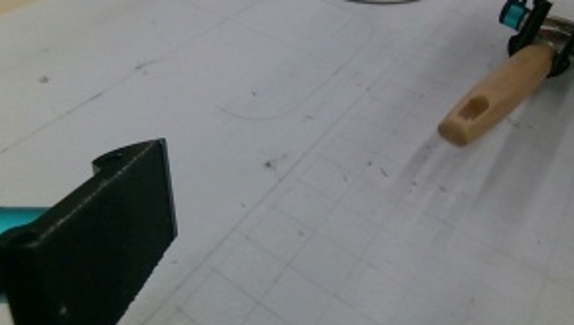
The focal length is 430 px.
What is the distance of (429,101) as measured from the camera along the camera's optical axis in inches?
10.06

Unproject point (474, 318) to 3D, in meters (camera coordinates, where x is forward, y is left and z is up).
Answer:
(0.168, -0.075, -0.063)

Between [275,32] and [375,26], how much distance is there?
0.076 metres

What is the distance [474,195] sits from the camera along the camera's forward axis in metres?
0.207

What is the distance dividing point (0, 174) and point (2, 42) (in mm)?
125

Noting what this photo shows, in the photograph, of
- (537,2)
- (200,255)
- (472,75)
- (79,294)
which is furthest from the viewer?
(472,75)

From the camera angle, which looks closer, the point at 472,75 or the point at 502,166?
the point at 502,166

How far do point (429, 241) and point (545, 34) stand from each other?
17.8 centimetres

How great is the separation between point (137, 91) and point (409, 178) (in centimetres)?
16.7

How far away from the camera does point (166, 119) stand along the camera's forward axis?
0.248 meters

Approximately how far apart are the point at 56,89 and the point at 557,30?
0.321 metres

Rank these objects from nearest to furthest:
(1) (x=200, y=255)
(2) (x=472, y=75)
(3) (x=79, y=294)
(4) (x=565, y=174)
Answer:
(3) (x=79, y=294) < (1) (x=200, y=255) < (4) (x=565, y=174) < (2) (x=472, y=75)

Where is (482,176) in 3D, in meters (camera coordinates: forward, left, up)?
(0.215, -0.102, -0.007)

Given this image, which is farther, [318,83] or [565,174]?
[318,83]

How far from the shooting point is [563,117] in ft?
0.805

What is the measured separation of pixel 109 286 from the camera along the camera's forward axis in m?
0.078

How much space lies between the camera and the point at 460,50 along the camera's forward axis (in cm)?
29.4

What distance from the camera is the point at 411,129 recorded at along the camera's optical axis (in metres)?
0.240

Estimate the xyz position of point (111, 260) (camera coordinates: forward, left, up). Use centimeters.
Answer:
(7.8, 3.0, -1.7)

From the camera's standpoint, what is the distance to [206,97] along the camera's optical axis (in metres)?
0.260

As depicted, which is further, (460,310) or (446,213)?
(446,213)

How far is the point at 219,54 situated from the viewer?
0.290 metres

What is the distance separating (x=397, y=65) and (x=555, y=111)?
0.341 ft
